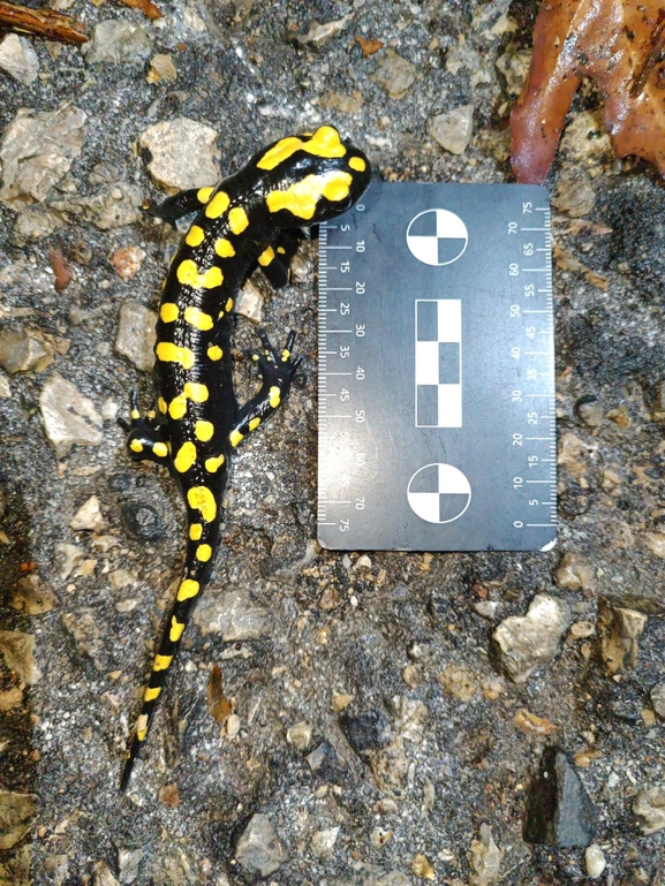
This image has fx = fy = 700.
What distance separates the forensic scale ruler @ [439, 372] from the camera?
1: 8.1 cm
2: 1.9 cm
3: 16.8 cm
4: 3.9 cm
3
What distance separates the black and yellow salamander @ [204, 342] from the camera?
1: 33.0 cm
2: 16.5 cm
2
What distance separates the pebble @ [558, 804] from the camera?
1: 7.2 cm
2: 15.0 cm
2
Which one's longer overall, the black and yellow salamander @ [204, 342] or the pebble @ [558, 804]?
1: the pebble
2: the black and yellow salamander
2
How wide should I open the fingers to get around the forensic scale ruler @ [439, 372]?
1: 3.9 cm
2: 5.6 cm
2
Is the pebble @ [558, 804]'s width bigger than 3 cm?
1: No
2: Yes
1
Figure out the length of the forensic scale ruler @ [439, 372].
1: 4.3 cm
2: 2.1 cm
3: 8.7 cm
3
How far is the black and yellow salamander @ [204, 342] to the forensic scale ruler @ [439, 372]?
1: 5.6 cm
2: 1.3 cm
3: 0.6 cm
4: 2.7 cm
1
